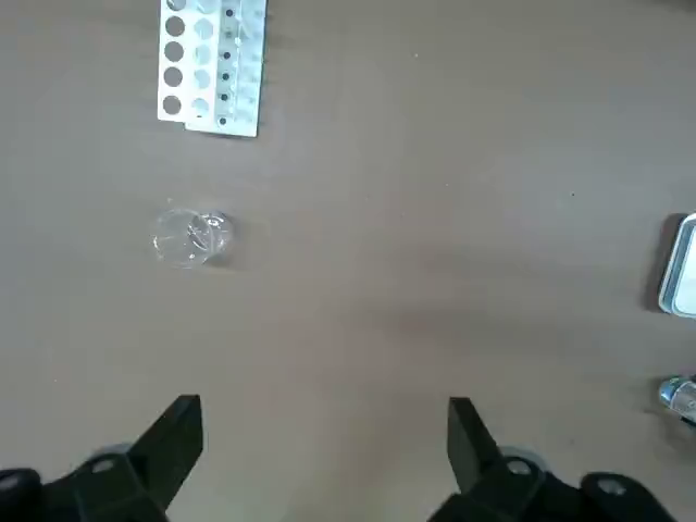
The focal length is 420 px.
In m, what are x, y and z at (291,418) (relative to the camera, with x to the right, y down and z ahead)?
(-0.093, 0.243, 0.677)

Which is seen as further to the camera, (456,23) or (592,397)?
(592,397)

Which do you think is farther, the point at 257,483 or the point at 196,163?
the point at 257,483

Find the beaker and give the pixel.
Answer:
(183, 238)

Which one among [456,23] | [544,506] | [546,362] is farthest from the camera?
[546,362]

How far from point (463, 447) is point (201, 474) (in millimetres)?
707

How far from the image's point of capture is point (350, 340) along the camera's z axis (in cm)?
65.4

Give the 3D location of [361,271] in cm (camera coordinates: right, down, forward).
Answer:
(1.8, 0.6, 63.6)

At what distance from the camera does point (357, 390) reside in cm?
66.8

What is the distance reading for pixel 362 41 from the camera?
582mm

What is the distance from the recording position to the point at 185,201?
62.1 cm

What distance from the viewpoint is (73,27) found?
583mm

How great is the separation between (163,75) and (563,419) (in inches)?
29.81

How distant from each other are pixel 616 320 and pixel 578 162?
0.25 m

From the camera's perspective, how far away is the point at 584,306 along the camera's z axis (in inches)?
25.23

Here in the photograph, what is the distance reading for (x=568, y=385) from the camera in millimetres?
662

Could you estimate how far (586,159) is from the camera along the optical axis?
60.5cm

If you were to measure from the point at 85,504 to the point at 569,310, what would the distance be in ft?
2.24
